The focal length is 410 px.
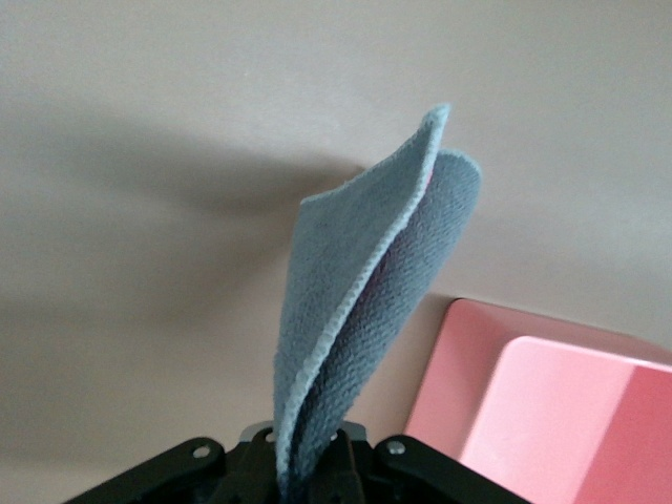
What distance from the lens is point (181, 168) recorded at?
299 mm

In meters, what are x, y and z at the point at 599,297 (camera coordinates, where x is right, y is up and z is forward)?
(0.250, -0.042, 0.386)

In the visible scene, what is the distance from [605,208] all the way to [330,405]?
359 mm

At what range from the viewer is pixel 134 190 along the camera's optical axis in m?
0.297

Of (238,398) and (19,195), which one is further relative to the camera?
(238,398)

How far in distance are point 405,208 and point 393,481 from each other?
7.3cm

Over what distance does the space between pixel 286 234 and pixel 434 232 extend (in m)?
0.200

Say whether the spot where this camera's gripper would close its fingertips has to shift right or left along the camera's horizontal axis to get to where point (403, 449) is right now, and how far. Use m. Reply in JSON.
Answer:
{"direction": "right", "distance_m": 0.028}

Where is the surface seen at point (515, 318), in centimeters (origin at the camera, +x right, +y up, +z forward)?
(14.3, -5.3, 32.8)

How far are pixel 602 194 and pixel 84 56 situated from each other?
0.425m

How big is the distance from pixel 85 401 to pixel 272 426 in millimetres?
288

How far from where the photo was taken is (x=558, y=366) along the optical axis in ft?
1.283

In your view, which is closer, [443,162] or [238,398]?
[443,162]

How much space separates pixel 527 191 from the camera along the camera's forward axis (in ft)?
1.143

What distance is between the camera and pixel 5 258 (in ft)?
0.963

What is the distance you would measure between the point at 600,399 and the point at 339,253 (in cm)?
41.5

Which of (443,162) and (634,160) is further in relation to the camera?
(634,160)

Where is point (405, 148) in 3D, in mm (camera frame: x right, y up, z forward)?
(23, 37, 141)

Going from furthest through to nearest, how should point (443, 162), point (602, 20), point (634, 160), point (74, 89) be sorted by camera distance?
point (634, 160) → point (602, 20) → point (74, 89) → point (443, 162)

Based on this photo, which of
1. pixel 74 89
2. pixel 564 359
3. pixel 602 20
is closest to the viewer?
pixel 74 89

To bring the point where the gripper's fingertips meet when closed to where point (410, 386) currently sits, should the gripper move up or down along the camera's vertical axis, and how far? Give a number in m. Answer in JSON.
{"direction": "down", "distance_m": 0.063}

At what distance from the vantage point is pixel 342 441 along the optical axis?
0.115 metres

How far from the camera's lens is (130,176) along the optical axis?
0.295m

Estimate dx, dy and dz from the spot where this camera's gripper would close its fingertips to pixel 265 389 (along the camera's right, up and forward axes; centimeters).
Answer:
(-5.3, -5.8, 18.8)

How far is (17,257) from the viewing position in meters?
0.295

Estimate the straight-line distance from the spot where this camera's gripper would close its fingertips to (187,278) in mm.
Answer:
193

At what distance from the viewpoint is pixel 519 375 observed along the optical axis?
38.5cm
